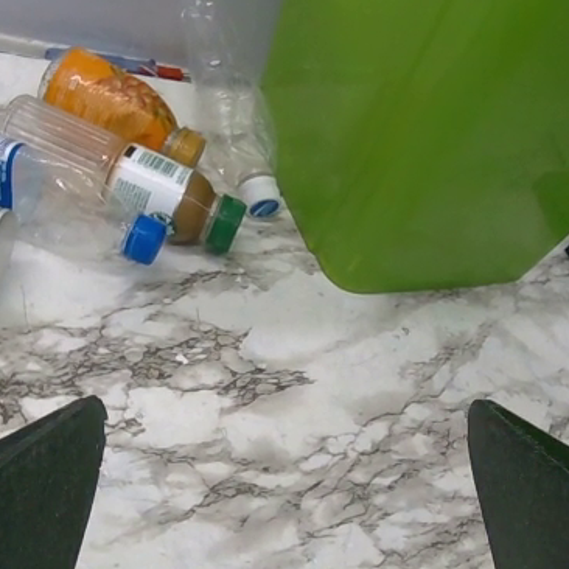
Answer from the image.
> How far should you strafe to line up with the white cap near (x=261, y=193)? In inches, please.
1.3 in left
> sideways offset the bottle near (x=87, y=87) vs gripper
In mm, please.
153 mm left
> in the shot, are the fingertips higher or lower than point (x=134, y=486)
higher
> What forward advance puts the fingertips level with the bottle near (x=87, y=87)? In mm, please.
330 mm
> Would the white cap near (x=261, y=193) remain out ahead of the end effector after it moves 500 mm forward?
no
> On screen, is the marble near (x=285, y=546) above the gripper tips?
no
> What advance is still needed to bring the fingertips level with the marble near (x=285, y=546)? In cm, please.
5.2 cm
